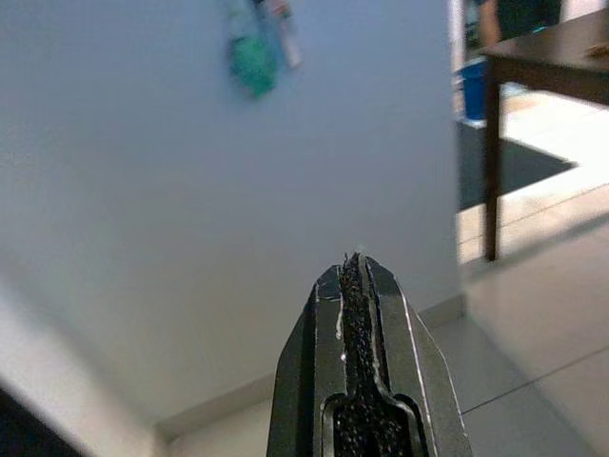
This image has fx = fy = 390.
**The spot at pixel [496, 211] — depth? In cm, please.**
113 cm.

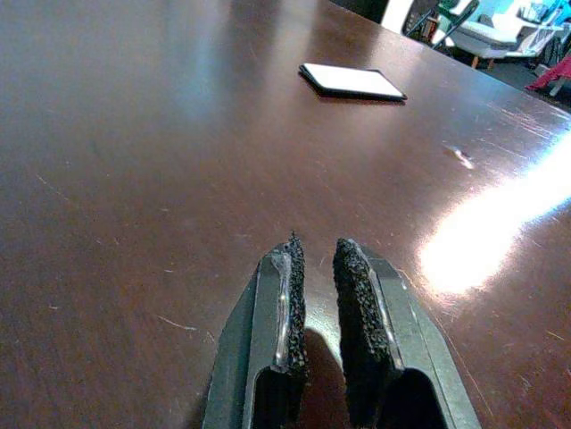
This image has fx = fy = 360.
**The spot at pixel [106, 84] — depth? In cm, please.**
23 cm.

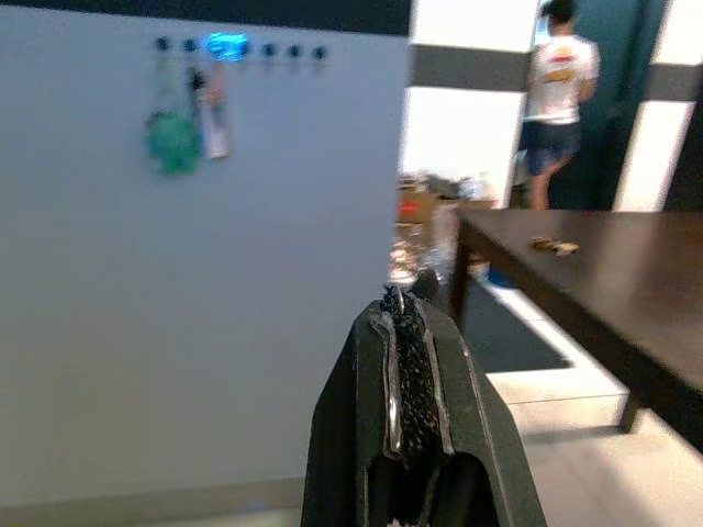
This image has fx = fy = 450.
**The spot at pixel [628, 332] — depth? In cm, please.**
50 cm.

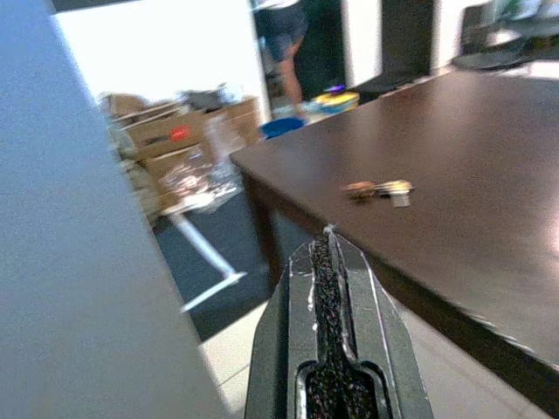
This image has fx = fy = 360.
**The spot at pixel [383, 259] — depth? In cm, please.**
35 cm.

